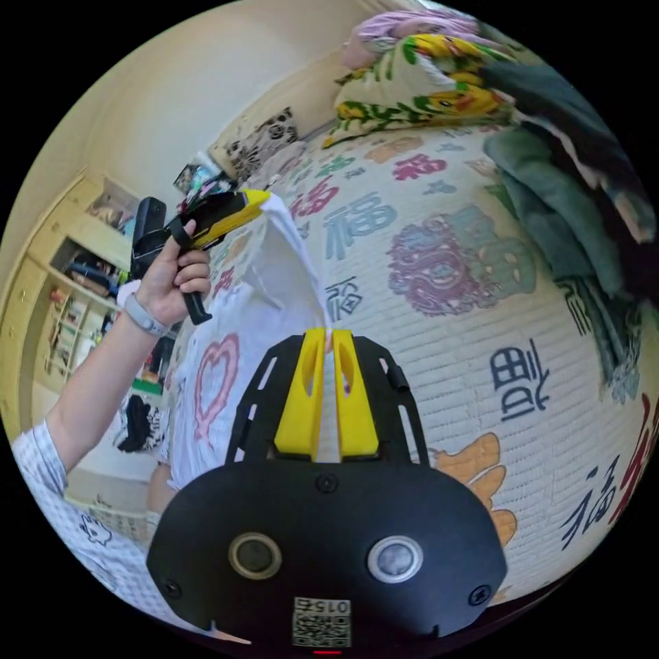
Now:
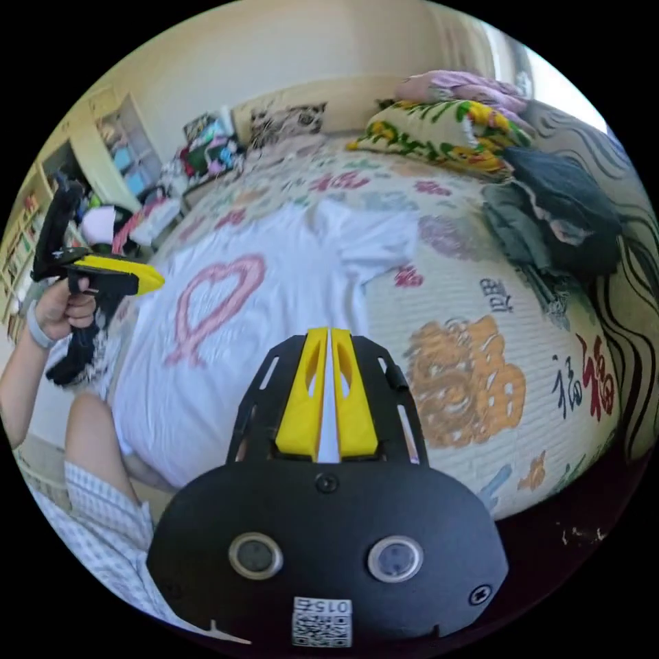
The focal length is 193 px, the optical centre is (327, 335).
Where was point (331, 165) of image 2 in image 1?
[306, 179]
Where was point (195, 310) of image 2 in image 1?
[204, 395]
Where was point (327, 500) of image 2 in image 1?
on the gripper
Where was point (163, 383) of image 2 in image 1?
[195, 456]
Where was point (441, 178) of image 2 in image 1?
[430, 145]
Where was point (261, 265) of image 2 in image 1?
[237, 349]
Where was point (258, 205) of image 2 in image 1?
[241, 261]
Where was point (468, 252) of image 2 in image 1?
[473, 285]
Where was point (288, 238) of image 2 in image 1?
[255, 313]
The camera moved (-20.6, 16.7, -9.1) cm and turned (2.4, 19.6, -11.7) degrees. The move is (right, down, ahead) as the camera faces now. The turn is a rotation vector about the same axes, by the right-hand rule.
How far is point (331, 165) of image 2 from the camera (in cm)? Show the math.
Match in image 1: (306, 179)
Lens distortion: too large to triangulate
Estimated depth: about 76.6 cm
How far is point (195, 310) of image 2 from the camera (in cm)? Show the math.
Match in image 1: (204, 395)
Lens distortion: too large to triangulate
Estimated depth: about 42.0 cm
